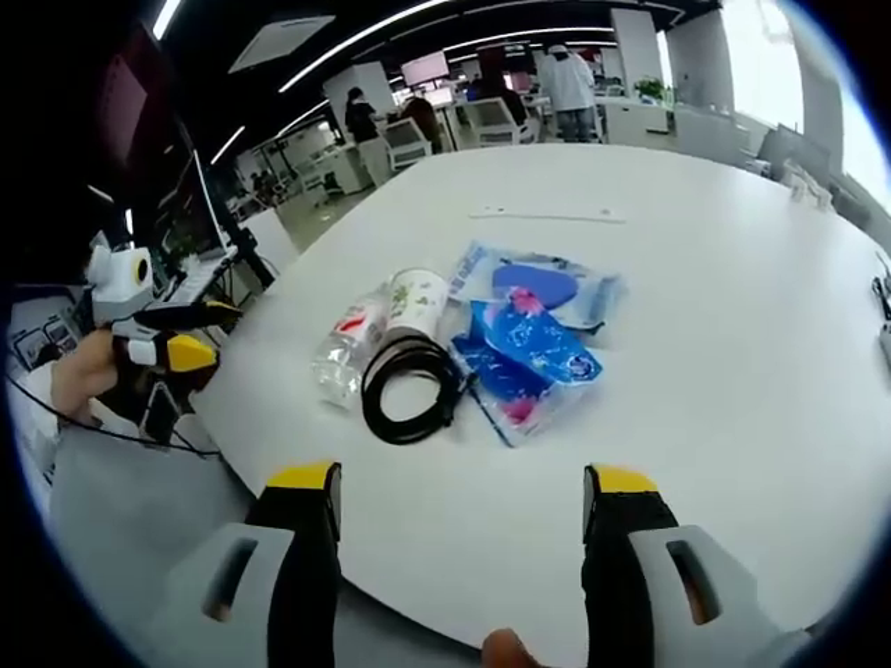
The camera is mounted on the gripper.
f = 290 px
| true width of the blue packet near (533,369) | 103 millimetres |
| deeper object, the blue packet near (533,369) vs the paper cup | The paper cup |
| the paper cup width | 62 millimetres |
| measured distance the blue packet near (533,369) to the paper cup near (419,291) | 153 millimetres |
